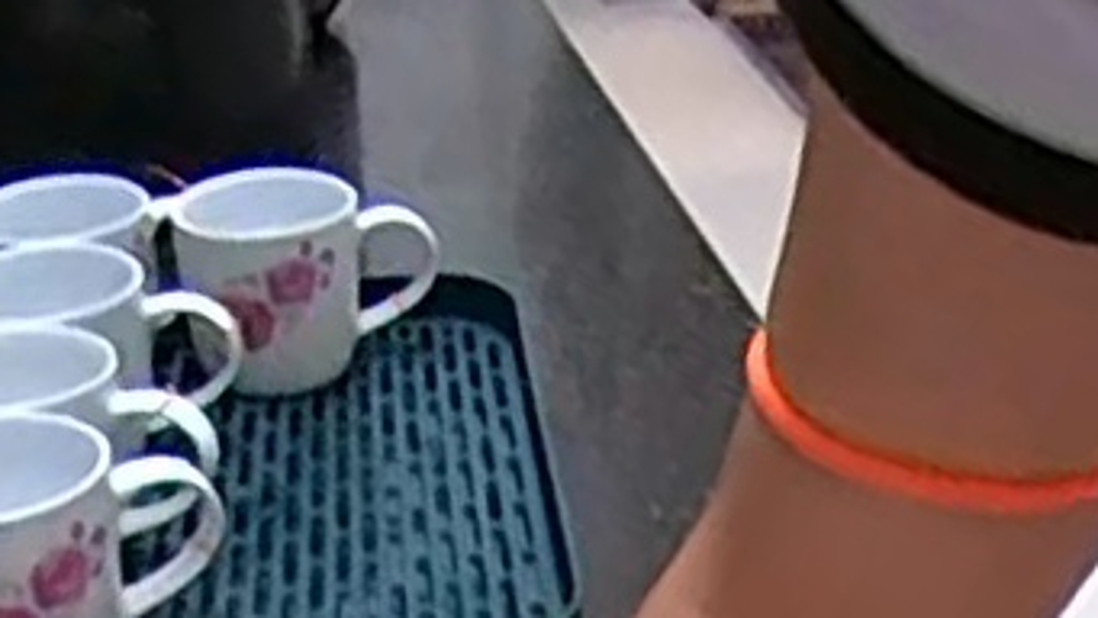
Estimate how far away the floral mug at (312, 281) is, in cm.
87.6
